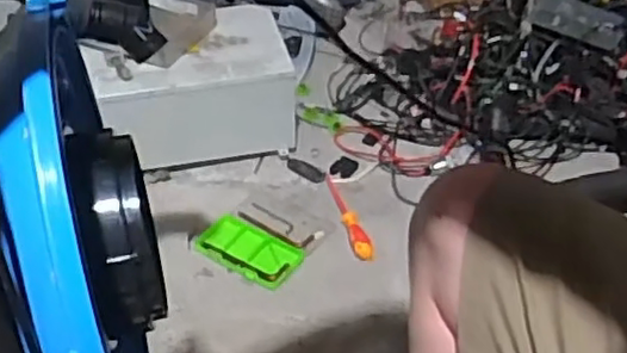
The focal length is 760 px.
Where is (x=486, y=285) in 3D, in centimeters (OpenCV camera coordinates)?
(15.0, 9.6, 67.7)

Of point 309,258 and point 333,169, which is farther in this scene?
point 333,169

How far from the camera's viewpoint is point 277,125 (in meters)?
1.535

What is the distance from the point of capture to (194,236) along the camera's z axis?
137.9 cm

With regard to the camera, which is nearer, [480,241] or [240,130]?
[480,241]

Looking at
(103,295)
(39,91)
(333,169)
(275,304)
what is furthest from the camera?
(333,169)

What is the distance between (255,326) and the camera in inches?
48.36

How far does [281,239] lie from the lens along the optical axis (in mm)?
1378

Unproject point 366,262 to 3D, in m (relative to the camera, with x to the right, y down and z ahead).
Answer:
(0.091, 0.151, 1.332)

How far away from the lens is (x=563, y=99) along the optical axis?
1.530m

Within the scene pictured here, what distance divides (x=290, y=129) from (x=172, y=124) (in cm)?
23.9

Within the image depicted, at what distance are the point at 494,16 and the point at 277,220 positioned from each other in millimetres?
693

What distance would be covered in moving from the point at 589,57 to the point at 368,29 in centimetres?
54.1

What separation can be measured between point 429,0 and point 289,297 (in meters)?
0.976

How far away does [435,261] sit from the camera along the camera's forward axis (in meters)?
0.721

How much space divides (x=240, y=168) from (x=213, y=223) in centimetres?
17.1

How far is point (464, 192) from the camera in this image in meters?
0.705

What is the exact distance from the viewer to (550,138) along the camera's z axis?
1510 mm

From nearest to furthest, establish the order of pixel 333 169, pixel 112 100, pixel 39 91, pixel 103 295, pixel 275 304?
pixel 39 91, pixel 103 295, pixel 275 304, pixel 112 100, pixel 333 169

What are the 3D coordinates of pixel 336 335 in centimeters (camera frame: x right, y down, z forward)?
(3.6, 25.4, 120.9)

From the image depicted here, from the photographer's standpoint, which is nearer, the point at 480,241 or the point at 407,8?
the point at 480,241

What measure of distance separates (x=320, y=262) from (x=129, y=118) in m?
0.452

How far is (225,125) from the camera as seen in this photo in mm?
1502
